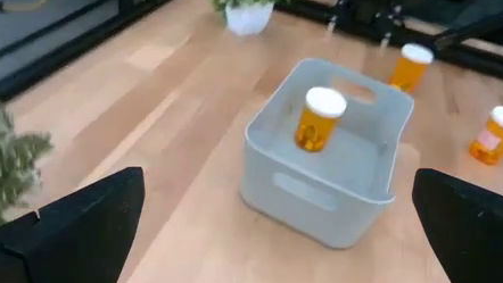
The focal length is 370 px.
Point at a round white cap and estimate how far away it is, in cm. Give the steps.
Location: (415, 52)
Edge pixels: (402, 48), (433, 58)
Span in the image = sqrt((433 - 402)^2 + (58 - 48)^2) = 33 px
Physical span ≈ 5.0 cm
Depth = focal length * physical span / span in the image = 370 * 5.0 / 33 = 56.1 cm
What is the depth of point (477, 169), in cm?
47.1
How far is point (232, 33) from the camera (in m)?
0.654
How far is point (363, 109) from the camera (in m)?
0.455
